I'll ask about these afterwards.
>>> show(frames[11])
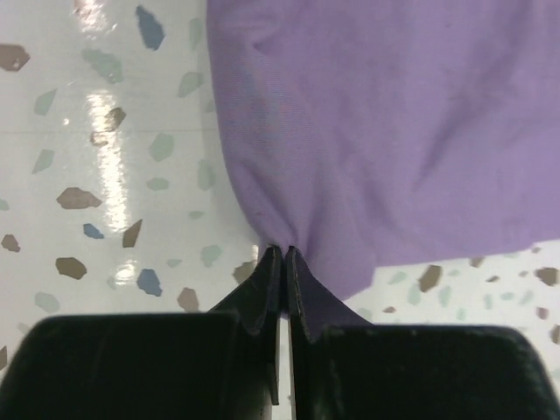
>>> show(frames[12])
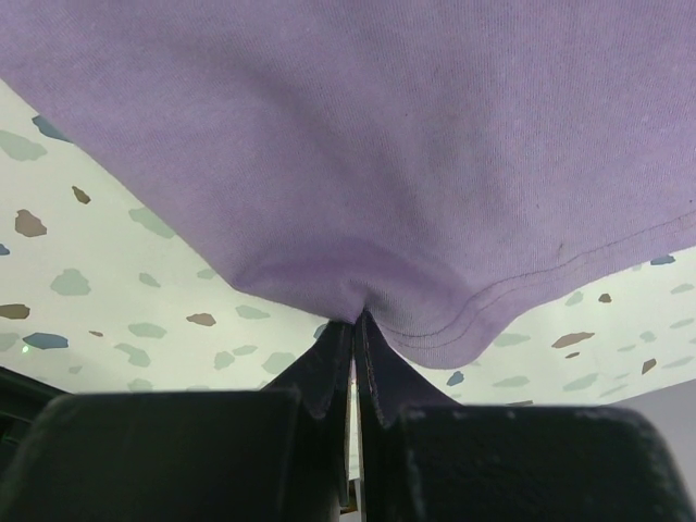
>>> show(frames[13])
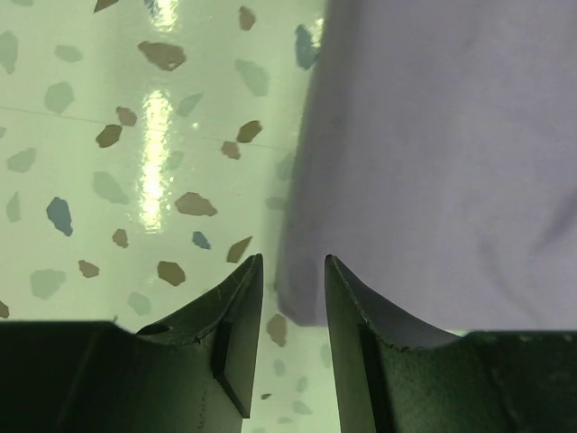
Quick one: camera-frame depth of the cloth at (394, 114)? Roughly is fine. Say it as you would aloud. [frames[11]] one hundred ninety-two millimetres
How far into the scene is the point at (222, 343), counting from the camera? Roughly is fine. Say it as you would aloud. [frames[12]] one hundred eighty-five millimetres
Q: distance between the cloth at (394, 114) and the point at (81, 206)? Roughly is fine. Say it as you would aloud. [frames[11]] one hundred seventy-seven millimetres
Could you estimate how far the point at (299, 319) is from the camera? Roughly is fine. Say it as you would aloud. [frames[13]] two hundred three millimetres
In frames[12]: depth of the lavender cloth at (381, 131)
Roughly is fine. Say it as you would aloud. one hundred nineteen millimetres
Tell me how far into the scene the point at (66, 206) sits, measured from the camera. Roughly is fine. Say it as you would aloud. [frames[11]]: one hundred seventy-nine millimetres
